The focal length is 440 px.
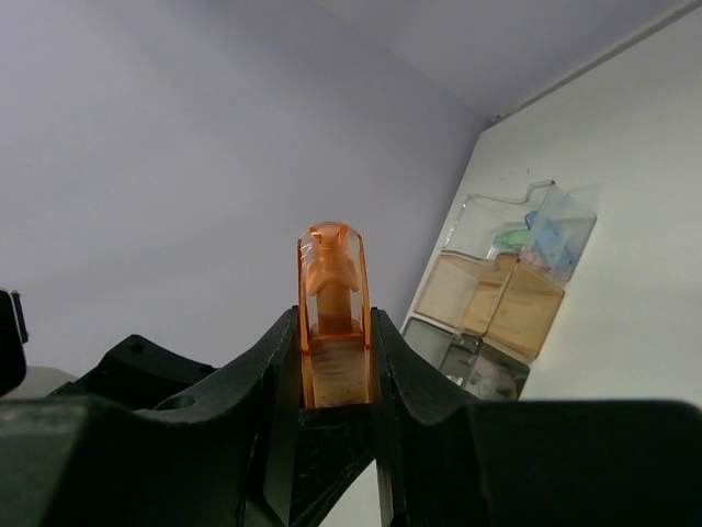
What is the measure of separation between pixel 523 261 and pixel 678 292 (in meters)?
0.12

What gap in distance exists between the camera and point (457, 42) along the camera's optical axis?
2.177 feet

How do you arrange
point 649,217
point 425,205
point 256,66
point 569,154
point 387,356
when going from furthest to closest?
1. point 425,205
2. point 256,66
3. point 569,154
4. point 649,217
5. point 387,356

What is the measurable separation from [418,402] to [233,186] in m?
0.62

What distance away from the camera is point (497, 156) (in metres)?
0.67

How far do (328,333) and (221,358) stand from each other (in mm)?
544

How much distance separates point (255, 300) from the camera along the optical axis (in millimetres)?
652

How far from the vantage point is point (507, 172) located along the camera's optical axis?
2.022 feet

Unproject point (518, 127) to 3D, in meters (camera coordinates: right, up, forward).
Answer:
(0.249, 0.209, 0.650)

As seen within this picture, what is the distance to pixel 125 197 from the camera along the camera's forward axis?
1.979ft

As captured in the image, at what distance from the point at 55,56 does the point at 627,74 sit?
72.0 cm

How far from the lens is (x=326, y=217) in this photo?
0.69 metres

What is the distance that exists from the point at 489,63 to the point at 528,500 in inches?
29.82

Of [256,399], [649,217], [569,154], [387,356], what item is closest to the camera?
[256,399]

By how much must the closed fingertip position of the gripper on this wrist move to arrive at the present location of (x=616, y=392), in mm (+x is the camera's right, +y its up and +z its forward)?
(199, -73, 167)

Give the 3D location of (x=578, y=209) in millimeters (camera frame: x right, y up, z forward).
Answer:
(214, 55, 409)

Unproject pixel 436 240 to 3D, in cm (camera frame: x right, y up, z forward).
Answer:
(14.2, 4.4, 74.7)

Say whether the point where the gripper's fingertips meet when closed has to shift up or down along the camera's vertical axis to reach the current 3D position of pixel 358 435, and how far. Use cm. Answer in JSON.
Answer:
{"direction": "down", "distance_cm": 4.1}

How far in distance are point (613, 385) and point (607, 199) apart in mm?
188

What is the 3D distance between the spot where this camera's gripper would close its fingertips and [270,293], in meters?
0.52

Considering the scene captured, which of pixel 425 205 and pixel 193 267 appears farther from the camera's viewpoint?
pixel 425 205

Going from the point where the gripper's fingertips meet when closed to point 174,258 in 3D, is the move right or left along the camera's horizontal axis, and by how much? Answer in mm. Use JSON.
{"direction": "left", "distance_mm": 250}

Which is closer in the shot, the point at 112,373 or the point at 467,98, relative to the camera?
the point at 112,373

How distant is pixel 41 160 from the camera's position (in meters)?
0.57

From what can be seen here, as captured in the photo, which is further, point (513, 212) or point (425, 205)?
point (425, 205)

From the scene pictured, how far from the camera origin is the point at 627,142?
0.43 m

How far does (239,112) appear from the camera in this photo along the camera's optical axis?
65.8cm
